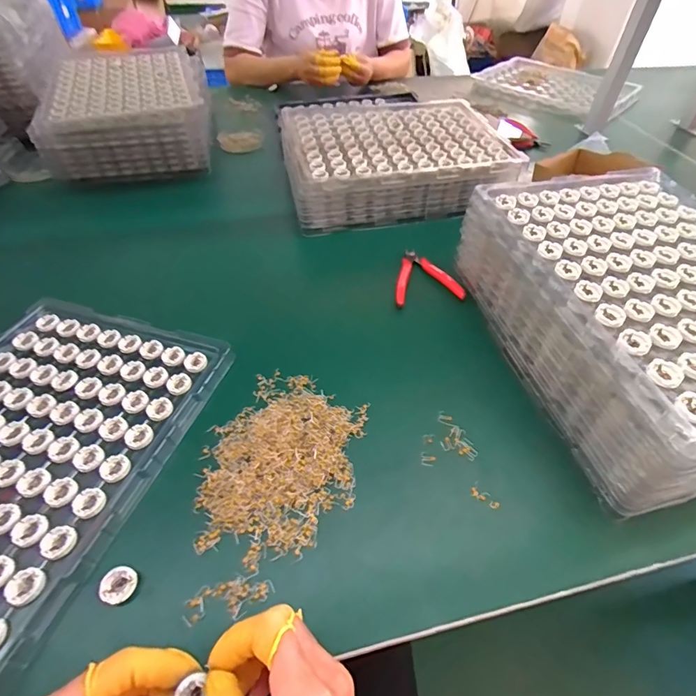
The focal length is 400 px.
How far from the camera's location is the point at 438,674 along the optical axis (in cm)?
87.8

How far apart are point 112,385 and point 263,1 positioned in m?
1.123

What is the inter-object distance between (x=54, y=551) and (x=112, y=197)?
0.627m

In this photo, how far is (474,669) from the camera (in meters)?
0.875

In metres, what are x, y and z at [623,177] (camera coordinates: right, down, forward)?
(0.354, -0.218, 0.493)

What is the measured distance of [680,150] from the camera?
2.992ft

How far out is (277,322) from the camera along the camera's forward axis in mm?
960

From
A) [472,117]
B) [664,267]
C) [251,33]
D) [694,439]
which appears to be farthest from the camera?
[251,33]

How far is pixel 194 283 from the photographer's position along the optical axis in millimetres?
809

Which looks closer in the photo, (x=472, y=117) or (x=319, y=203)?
(x=319, y=203)

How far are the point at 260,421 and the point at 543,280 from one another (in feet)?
1.009

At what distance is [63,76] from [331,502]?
3.281 ft

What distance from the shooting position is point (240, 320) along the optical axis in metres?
0.909

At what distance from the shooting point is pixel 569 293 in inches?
14.11

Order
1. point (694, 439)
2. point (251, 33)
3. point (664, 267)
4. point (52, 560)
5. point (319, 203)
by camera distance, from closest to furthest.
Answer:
1. point (694, 439)
2. point (52, 560)
3. point (664, 267)
4. point (319, 203)
5. point (251, 33)

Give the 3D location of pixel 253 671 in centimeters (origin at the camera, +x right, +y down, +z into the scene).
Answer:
(-5.6, 19.3, 25.0)

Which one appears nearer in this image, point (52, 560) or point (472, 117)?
point (52, 560)

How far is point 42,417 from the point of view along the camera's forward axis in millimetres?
402

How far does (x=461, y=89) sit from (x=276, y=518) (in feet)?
3.975

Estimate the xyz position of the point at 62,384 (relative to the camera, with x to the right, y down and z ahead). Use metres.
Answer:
(-0.293, 0.037, 0.426)

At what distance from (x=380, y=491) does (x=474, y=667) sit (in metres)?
0.800

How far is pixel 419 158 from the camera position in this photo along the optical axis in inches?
23.74

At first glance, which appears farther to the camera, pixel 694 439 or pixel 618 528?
pixel 618 528
